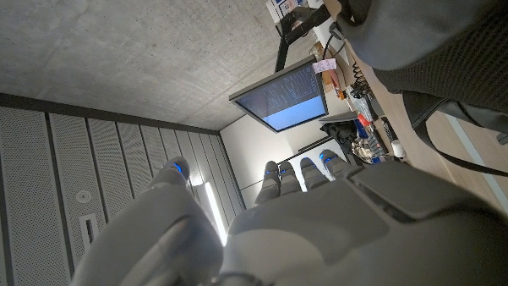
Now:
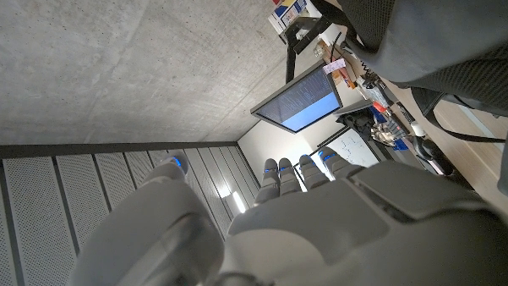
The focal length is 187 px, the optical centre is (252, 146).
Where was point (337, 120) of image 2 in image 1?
[321, 128]
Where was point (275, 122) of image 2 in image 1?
[256, 116]
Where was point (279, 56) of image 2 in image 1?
[274, 49]
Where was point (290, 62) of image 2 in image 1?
[281, 51]
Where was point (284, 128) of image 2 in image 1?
[266, 124]
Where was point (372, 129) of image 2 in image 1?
[353, 143]
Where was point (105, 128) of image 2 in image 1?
[65, 86]
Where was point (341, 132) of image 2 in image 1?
[323, 141]
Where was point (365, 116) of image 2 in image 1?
[348, 128]
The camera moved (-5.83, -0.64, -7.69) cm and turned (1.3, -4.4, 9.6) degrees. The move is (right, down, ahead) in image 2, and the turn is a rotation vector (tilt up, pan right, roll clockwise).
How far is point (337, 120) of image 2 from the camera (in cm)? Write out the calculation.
In image 1: (321, 128)
Lens distortion: small
Corrected for the turn = (321, 128) rotated by (-1.3, 4.4, -9.6) degrees = (334, 119)
Parallax in x = 334 − 337 = -3 px, too small to triangulate
Depth ≈ 174.4 cm
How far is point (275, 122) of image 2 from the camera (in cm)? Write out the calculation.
In image 1: (256, 116)
Lens distortion: small
Corrected for the turn = (256, 116) rotated by (-1.3, 4.4, -9.6) degrees = (266, 119)
Parallax in x = 266 − 275 = -9 px, too small to triangulate
Depth ≈ 106.8 cm
